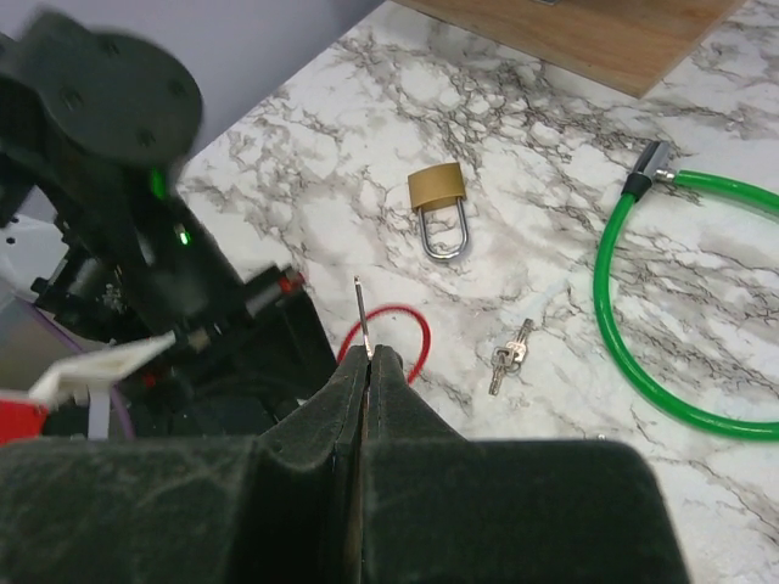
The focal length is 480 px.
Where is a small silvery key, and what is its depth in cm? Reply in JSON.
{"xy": [506, 358], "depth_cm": 39.6}
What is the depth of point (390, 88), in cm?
61.5
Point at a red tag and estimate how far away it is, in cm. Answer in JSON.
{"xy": [22, 420], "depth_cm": 17.7}
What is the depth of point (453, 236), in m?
0.475
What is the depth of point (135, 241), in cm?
23.9
